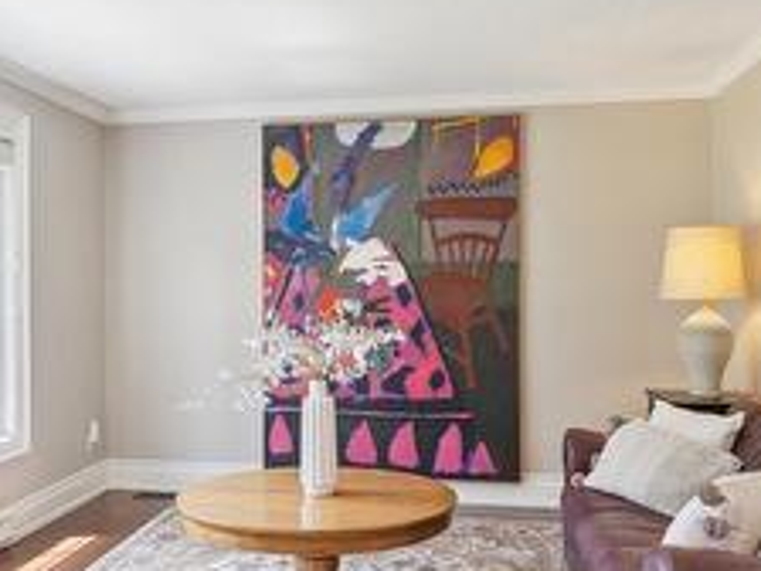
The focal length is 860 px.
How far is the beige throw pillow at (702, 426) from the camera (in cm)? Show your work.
Edges: (648, 419), (740, 431)
Actual span ≈ 38.0 cm
Span in pixels = √((740 - 648)² + (431 - 419)²) = 93 px
Depth = focal length × actual span / span in pixels = 860 × 38.0 / 93 = 351.4 cm
